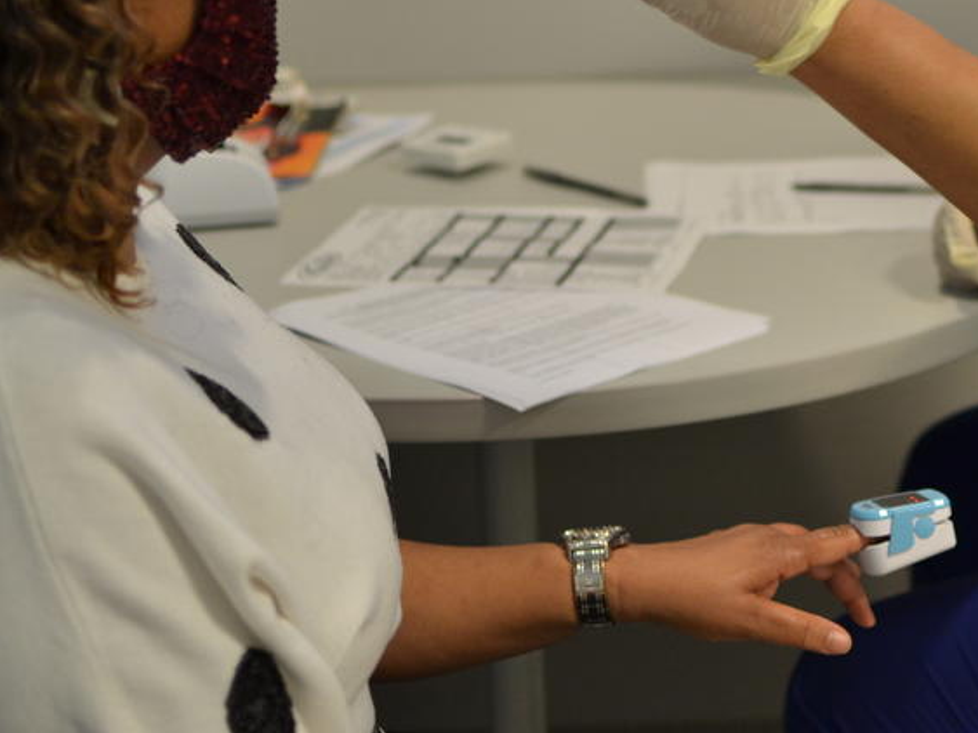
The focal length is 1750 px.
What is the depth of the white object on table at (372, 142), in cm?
189.3
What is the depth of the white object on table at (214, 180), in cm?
155.7
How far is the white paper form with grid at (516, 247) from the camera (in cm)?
150.6
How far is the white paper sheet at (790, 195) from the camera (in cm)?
167.3
